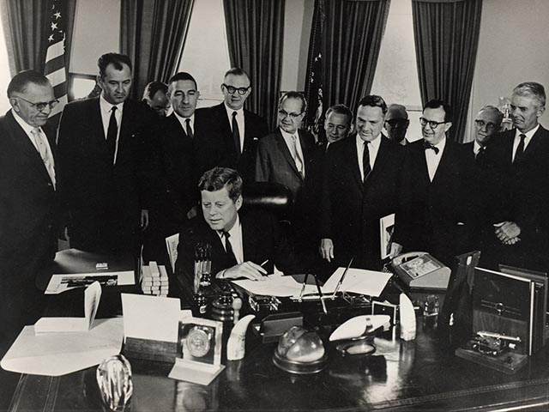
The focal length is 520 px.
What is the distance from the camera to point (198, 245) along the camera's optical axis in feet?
6.86

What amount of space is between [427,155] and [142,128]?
75.0 inches

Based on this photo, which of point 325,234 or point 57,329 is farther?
point 325,234

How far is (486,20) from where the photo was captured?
408 cm

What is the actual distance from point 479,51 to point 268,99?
71.5 inches

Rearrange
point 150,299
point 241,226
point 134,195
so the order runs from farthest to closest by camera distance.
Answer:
point 134,195, point 241,226, point 150,299

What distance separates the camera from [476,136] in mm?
3953

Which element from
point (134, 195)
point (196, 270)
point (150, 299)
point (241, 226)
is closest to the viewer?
point (150, 299)

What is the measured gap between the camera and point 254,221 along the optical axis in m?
2.70

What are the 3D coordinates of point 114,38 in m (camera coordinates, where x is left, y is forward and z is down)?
(0.95, 3.10, -0.99)

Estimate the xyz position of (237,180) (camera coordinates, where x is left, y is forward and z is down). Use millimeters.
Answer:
(183, 2564, -124)

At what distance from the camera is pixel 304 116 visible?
3742 millimetres

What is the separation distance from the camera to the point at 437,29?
4.07 meters

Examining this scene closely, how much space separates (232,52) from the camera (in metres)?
3.46

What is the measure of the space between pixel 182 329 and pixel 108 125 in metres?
1.95

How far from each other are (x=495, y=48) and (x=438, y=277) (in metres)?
2.62

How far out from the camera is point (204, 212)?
101 inches

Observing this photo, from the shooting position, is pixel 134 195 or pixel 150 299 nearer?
pixel 150 299

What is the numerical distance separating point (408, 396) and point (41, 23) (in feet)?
8.90

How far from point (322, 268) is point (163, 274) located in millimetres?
1576

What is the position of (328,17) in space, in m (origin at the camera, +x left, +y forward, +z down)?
(-0.39, 3.79, -1.36)

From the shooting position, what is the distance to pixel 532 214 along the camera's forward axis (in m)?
3.38

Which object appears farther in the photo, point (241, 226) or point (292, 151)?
point (292, 151)
